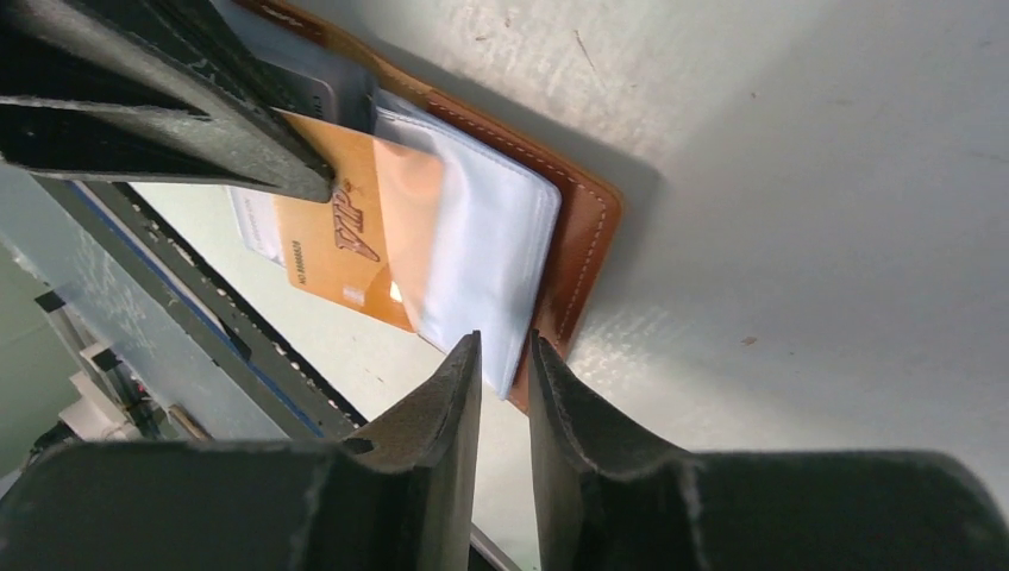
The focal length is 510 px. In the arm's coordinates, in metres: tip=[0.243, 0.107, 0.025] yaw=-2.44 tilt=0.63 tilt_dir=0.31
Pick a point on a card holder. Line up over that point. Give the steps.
Card holder: pixel (590, 214)
Spot straight below the gripper: (518, 328)
Error right in the image ≈ 0.017 m
Error up in the image ≈ 0.042 m
Image right, in the arm's axes = (cos(yaw), sin(yaw)) = (cos(-2.44), sin(-2.44)) = (-0.764, -0.645)
Image up, in the arm's axes = (-sin(yaw), cos(yaw)) = (0.645, -0.764)
Move = error right * image right + error up * image up = 0.017 * (-0.764, -0.645) + 0.042 * (0.645, -0.764) = (0.014, -0.043) m
Target = tip + move = (0.243, 0.107) + (0.014, -0.043) = (0.257, 0.064) m
Distance to move = sqrt(0.014^2 + (-0.043)^2) = 0.045 m
Lined up before the move (within 0.02 m)? 0.045 >= 0.02, so no
